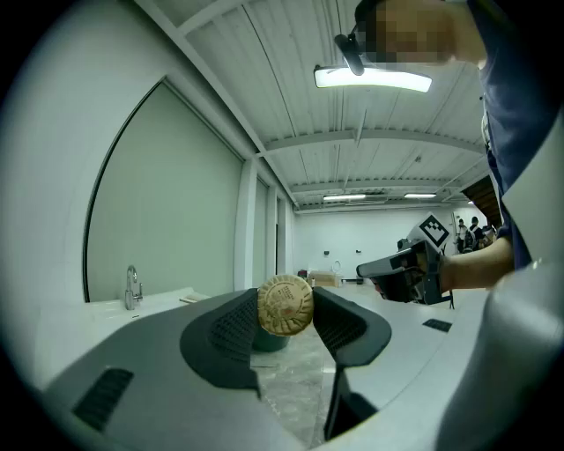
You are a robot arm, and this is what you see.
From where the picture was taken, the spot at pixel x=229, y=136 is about 144.1 cm away.
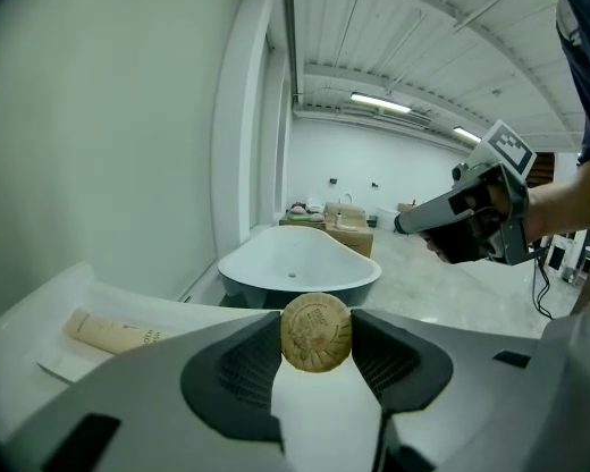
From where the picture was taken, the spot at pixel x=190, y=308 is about 21.5 cm away.
